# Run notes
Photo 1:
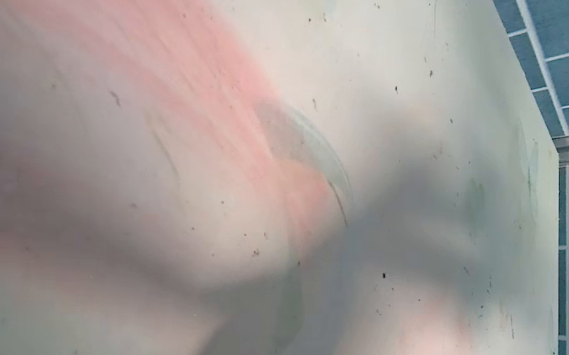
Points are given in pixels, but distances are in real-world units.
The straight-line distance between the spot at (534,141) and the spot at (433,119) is 11.9 in.
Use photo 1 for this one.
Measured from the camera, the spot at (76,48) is 3.4 in away.
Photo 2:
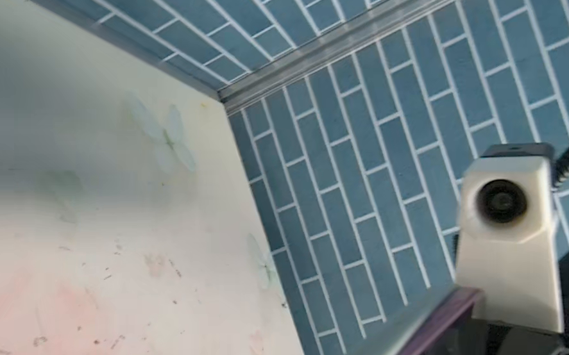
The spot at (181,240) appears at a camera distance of 17.6 in.
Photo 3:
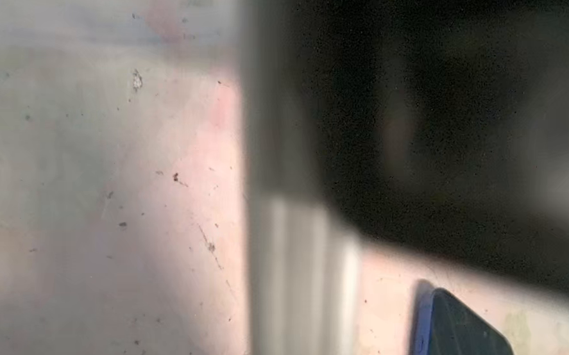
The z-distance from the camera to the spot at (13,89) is 5.4 in.
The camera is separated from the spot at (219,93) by 7.3 in.
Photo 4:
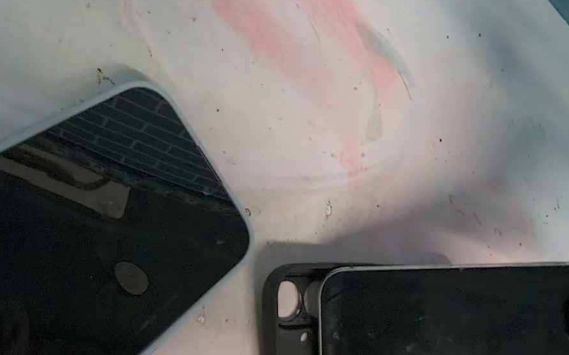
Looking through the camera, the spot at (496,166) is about 12.9 in away.
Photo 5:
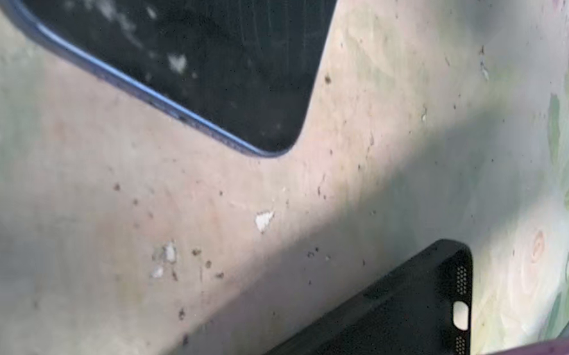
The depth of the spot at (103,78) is 3.5 in.
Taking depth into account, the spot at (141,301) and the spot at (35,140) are 1.5 in apart.
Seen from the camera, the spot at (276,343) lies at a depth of 4.9 in.
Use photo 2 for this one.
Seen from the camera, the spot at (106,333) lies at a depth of 11.9 in.
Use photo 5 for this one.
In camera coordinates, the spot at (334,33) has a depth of 5.4 in.
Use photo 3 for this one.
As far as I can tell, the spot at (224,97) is 7.4 in from the camera.
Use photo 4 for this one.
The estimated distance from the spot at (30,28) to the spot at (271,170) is 4.0 in.
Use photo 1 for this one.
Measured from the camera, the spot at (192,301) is 3.8 in away.
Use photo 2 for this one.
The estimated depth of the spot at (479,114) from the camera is 26.3 in.
